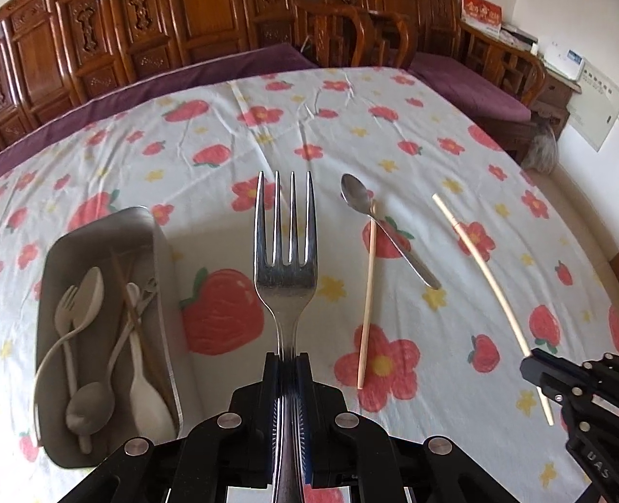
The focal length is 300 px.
Input: How far away from the viewer does the spoon at (353, 192) sit?
Output: around 11.8 in
Input: how far apart the grey tray at (60, 258) and the metal fork at (286, 279)
Output: around 9.2 in
Input: How far is the grey tray at (60, 258) from me, looking through this camera?
Output: around 8.3 in
Input: Which is further into the scene, the loose chopstick at (367, 307) or the metal fork at (286, 279)?
Output: the loose chopstick
Input: Give the 3D distance separating the loose chopstick at (367, 307) and the spoon at (353, 192).
Output: around 4.7 in
